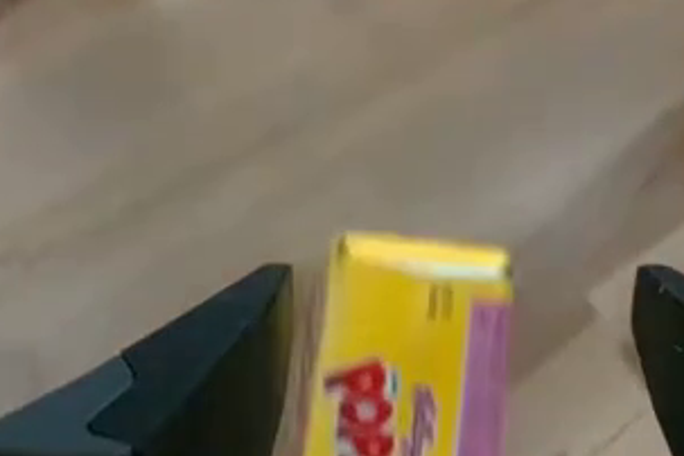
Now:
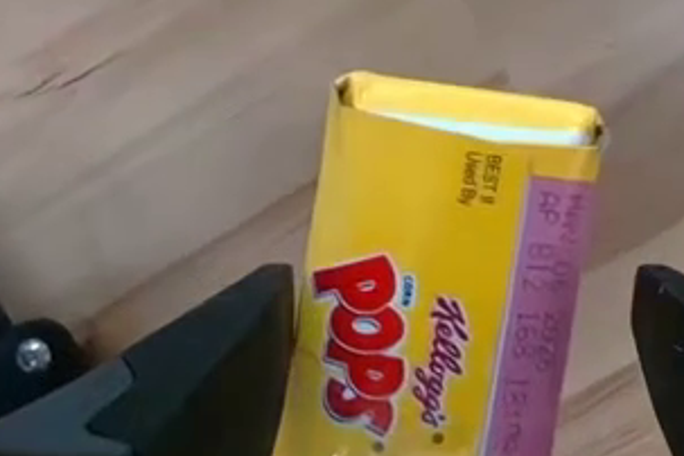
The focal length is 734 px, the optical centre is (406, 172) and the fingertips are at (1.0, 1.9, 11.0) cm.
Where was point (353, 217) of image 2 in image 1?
[354, 331]
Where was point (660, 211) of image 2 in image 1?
[543, 344]
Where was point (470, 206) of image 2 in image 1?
[434, 320]
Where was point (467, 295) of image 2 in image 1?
[435, 383]
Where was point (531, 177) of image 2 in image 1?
[472, 299]
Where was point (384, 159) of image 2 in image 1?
[373, 290]
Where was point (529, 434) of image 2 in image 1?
out of view
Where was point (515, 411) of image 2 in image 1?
out of view
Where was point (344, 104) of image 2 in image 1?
[342, 253]
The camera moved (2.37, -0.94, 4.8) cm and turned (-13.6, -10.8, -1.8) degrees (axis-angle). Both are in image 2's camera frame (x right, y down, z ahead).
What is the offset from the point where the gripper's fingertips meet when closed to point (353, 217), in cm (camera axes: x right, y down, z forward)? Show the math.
Match in image 1: (354, 331)
Lens distortion: small
With the camera's turn undone = (354, 331) rotated by (13.6, 10.8, 1.8) degrees = (491, 155)
Shift in x = 491 - 353 = 138 px
Pixels from centre = 491 - 406 = 85 px
Depth = (focal length * move right - pixels from centre * move ahead) / shift = (734 * 2.37 - 85 * 4.8) / 138 = (1739.58 - 408) / 138 = 1331.58 / 138 = 9.6 cm
Right of the camera = (x - centre x) * depth / focal length = (353 - 406) * 9.6 / 734 = -0.7 cm
Down from the camera = (y - centre y) * depth / focal length = (217 - 172) * 9.6 / 734 = 0.6 cm
From the fingertips = (right, down, depth) - fingertips = (-0.7, 0.6, 9.6) - (1.0, 1.9, 11.0) = (-1.7, -1.3, -1.4) cm
Would the fingertips close on that exact spot? maybe
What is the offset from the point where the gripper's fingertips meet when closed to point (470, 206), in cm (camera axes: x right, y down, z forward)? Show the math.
Match in image 1: (434, 320)
Lens distortion: small
With the camera's turn undone = (434, 320) rotated by (13.6, 10.8, 1.8) degrees = (572, 148)
Shift in x = 572 - 470 = 102 px
Pixels from centre = 572 - 406 = 166 px
Depth = (focal length * move right - pixels from centre * move ahead) / shift = (734 * 2.37 - 166 * 4.8) / 102 = (1739.58 - 796.8) / 102 = 942.78 / 102 = 9.2 cm
Right of the camera = (x - centre x) * depth / focal length = (470 - 406) * 9.2 / 734 = 0.8 cm
Down from the camera = (y - centre y) * depth / focal length = (206 - 172) * 9.2 / 734 = 0.4 cm
From the fingertips = (right, down, depth) - fingertips = (0.8, 0.4, 9.2) - (1.0, 1.9, 11.0) = (-0.2, -1.5, -1.8) cm
Would the fingertips close on that exact spot? no
